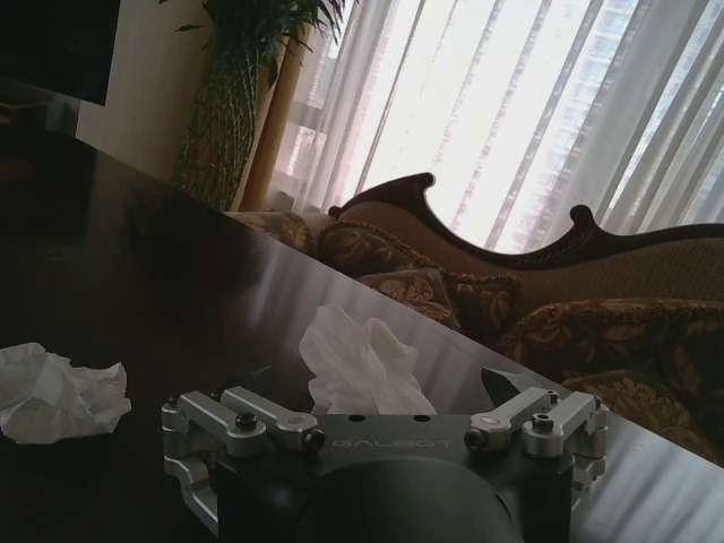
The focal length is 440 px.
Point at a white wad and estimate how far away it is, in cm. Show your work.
Pixel: (360, 362)
Edge pixels: (303, 359), (415, 359)
Apparent size = 415 - 303 = 112 px
Actual size ≈ 6.4 cm
Distance from the camera = focal length × actual size / apparent size = 440 × 6.4 / 112 = 25.1 cm
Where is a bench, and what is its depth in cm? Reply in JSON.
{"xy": [171, 284], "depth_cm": 32.3}
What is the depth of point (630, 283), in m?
1.369
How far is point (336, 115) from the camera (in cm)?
246.6
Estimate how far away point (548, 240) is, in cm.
203.7
